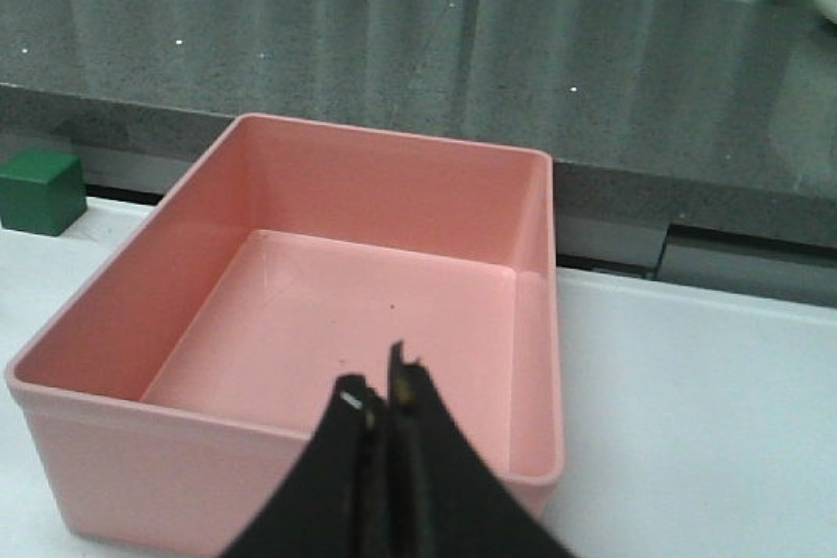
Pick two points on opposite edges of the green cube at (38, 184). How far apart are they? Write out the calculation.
Real size ≈ 6.7 cm
Endpoints: (38, 150), (38, 233)
Size in the image = 233 − 150 = 83 px
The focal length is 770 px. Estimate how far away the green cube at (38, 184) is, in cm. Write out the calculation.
Depth = focal length × real size ÷ size in the image = 770 × 6.7 ÷ 83 = 62.2 cm
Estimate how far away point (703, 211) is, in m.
0.570
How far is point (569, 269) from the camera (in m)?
0.613
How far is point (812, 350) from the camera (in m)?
0.543
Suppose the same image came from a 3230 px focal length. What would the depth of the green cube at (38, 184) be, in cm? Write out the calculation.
Depth = focal length × real size ÷ size in the image = 3230 × 6.7 ÷ 83 = 260.7 cm
